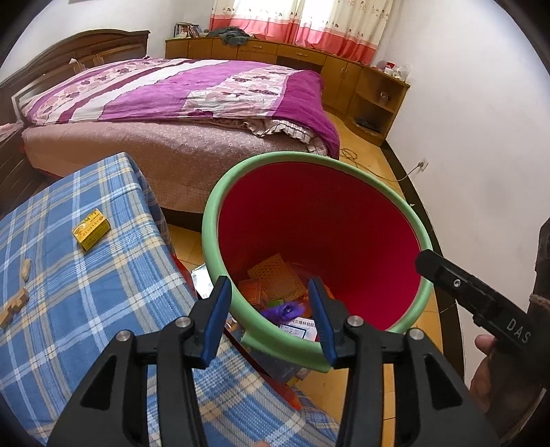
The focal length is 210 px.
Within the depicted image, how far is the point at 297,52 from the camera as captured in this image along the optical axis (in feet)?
6.455

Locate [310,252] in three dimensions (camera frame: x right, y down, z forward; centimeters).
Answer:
(7.0, 4.6, 38.9)

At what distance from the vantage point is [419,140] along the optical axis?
50.65 inches

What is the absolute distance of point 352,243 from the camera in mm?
324

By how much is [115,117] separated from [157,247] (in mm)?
729

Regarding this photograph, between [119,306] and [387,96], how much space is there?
2585 millimetres

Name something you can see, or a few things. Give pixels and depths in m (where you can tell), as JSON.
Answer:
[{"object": "bin", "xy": [223, 193], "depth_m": 0.196}, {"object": "purple wad", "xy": [286, 308]}, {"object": "checked cloth", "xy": [102, 293], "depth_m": 0.136}, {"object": "yellow box", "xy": [90, 228], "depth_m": 0.156}]

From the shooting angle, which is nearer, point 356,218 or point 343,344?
point 343,344

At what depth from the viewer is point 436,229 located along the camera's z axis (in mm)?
1014

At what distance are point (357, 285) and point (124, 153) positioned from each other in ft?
1.461

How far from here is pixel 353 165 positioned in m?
1.525

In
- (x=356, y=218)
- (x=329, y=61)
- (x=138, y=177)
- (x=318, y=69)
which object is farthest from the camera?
(x=318, y=69)

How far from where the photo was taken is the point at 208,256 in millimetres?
160

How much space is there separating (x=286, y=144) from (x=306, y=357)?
51.2 cm

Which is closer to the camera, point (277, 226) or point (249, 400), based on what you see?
point (249, 400)

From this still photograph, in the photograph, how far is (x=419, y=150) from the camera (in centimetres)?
127.9

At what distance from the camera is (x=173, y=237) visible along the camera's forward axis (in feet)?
2.645

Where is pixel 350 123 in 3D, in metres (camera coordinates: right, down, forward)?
(0.880, -1.169, 2.067)
